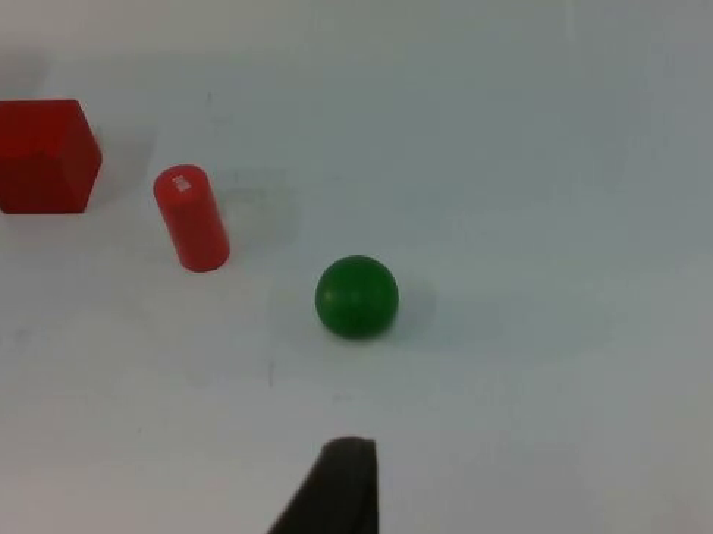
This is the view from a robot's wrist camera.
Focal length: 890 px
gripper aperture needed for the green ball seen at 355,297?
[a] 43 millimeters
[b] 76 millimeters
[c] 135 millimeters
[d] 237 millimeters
[a]
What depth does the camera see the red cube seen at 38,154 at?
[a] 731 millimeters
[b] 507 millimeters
[b]
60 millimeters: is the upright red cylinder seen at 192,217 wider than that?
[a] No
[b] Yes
[a]
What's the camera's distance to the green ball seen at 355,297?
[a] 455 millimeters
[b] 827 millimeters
[a]
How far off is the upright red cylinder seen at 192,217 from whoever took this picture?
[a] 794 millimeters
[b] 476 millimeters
[b]
